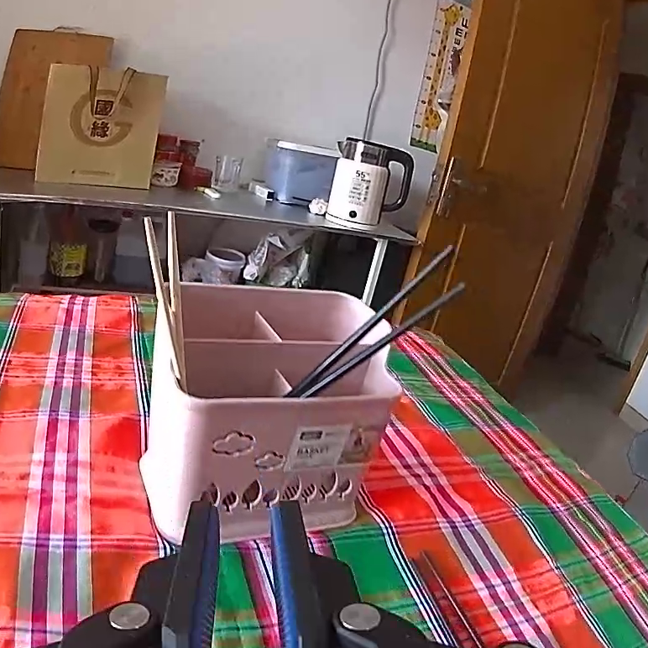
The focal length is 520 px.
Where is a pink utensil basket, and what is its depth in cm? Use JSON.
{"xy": [239, 445], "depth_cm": 29.3}
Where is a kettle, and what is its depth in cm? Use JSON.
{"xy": [356, 202], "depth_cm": 126.1}
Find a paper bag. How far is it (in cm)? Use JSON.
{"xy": [99, 118], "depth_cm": 114.1}
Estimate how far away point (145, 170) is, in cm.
125.9
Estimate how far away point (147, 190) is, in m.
1.283
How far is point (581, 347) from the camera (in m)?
3.148
